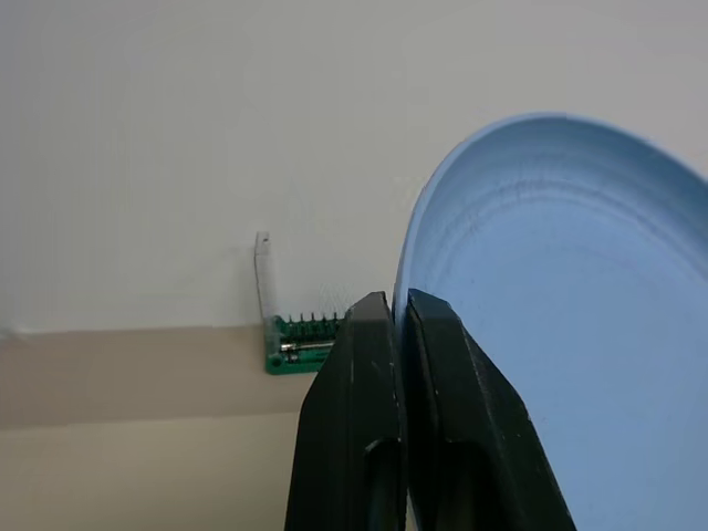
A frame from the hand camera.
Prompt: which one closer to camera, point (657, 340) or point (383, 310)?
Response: point (383, 310)

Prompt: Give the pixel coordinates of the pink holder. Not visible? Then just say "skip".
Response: skip

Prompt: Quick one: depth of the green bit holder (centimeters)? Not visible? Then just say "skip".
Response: 57.5

